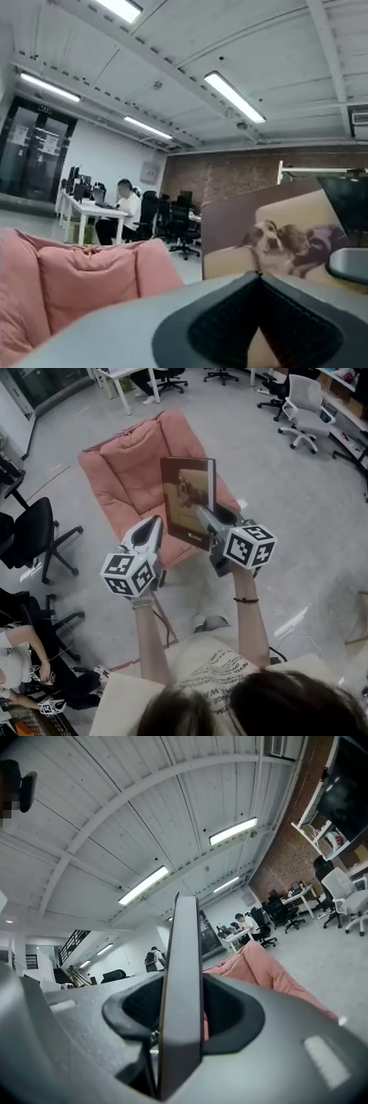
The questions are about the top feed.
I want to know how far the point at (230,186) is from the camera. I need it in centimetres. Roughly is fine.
It's about 459 centimetres away.
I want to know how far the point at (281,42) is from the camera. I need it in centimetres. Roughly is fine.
It's about 163 centimetres away.
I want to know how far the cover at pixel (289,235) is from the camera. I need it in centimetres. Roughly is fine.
It's about 15 centimetres away.
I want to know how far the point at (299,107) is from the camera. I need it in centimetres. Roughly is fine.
It's about 258 centimetres away.
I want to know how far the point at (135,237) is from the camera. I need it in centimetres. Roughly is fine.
It's about 316 centimetres away.
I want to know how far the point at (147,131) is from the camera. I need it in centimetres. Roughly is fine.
It's about 527 centimetres away.
